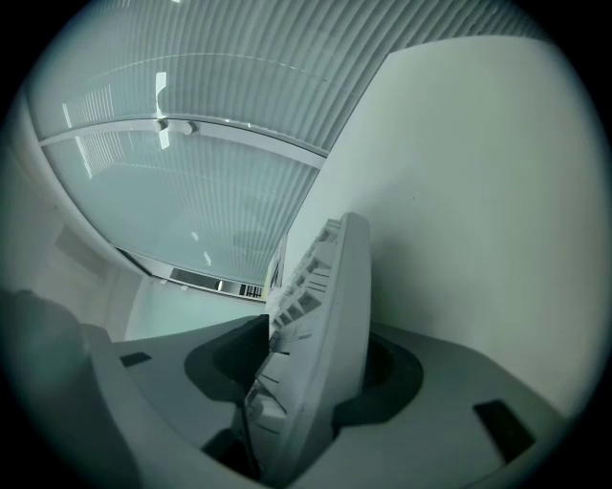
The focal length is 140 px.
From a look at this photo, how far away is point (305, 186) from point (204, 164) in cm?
30.6

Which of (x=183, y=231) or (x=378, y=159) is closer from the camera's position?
(x=378, y=159)

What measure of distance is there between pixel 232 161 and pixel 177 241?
24.62 inches

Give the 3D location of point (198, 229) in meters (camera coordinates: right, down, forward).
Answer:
(-0.486, -0.063, 0.565)

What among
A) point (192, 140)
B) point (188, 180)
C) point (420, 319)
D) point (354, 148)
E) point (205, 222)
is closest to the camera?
point (420, 319)

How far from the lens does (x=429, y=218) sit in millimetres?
82

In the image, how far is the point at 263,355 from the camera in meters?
0.08

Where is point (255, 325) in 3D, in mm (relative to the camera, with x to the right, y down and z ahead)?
(-29, 48, 75)

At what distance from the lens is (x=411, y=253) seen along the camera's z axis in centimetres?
9.1

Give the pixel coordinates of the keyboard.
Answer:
[320, 345]

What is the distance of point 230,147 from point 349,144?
0.29 m

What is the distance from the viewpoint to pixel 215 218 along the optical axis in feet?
1.68

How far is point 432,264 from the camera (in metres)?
0.07

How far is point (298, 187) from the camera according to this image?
1.340ft

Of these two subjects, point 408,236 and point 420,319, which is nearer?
point 420,319

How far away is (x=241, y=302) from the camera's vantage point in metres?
1.76

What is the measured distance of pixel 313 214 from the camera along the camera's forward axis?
0.29 m

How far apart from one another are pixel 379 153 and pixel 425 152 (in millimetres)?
63
